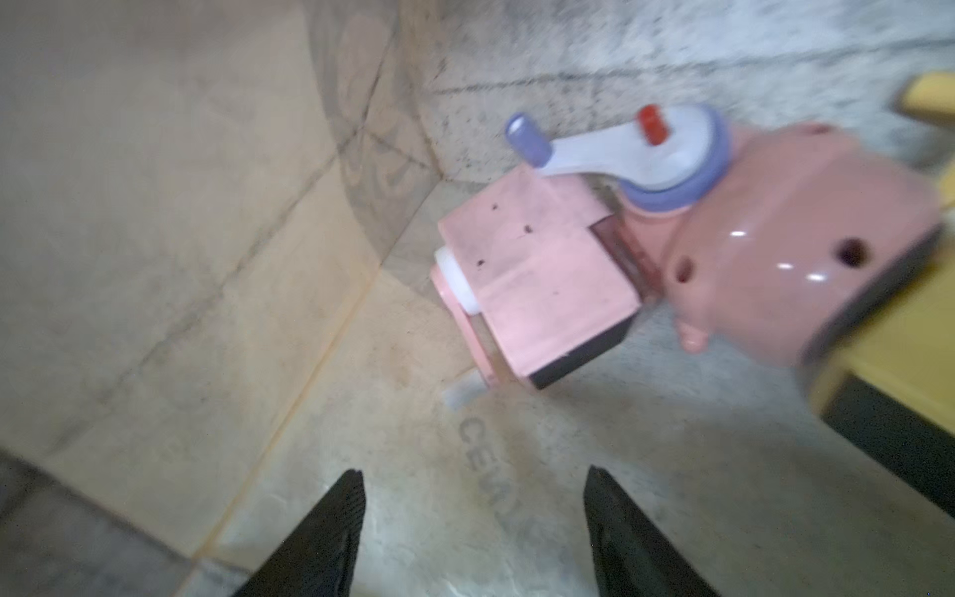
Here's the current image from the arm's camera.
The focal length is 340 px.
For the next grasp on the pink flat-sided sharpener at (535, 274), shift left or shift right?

That's right.

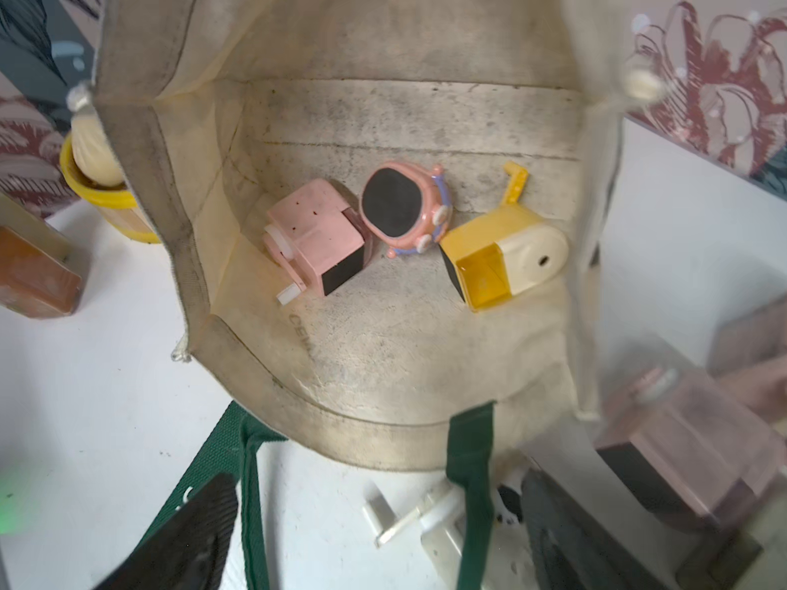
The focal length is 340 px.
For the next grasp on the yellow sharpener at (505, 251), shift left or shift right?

That's right.

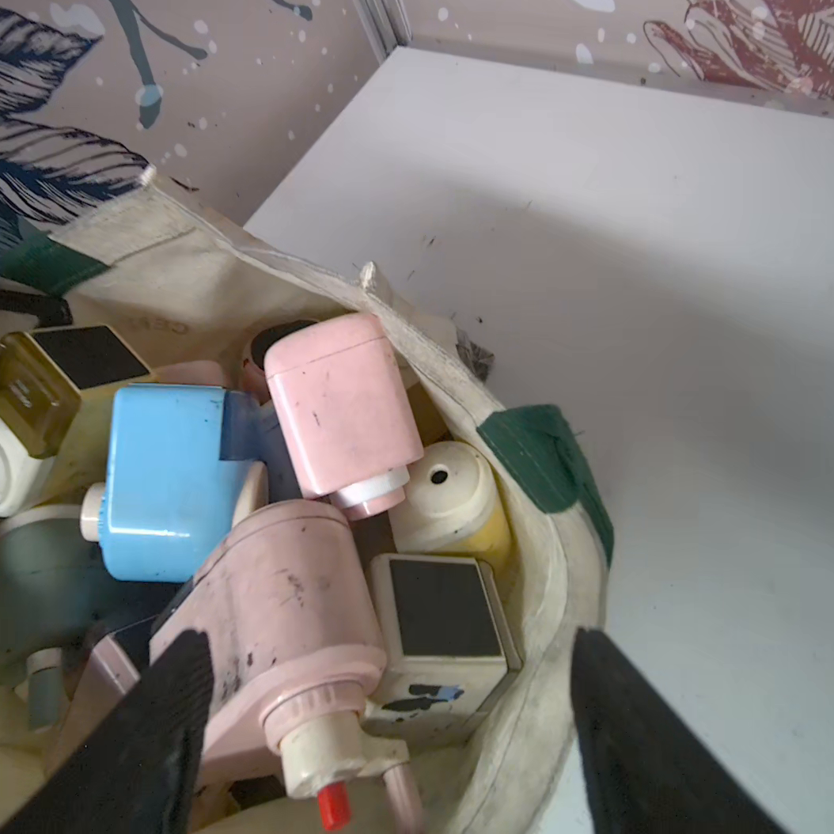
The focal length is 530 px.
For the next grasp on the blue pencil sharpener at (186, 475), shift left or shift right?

That's left.

